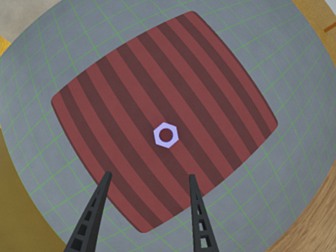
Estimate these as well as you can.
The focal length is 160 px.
Distance from camera to the spot at column 241, row 2 minus distance to the nut @ column 171, row 141: what is it, in millimetres? Leave out the unit.
35
how far away is the spot at column 233, row 78 from the camera in this shot
Answer in millimetres. Leave out the unit.
198
How far away from the viewer does the spot at column 165, row 113 sit, in millimetres? Leave out the unit.
189
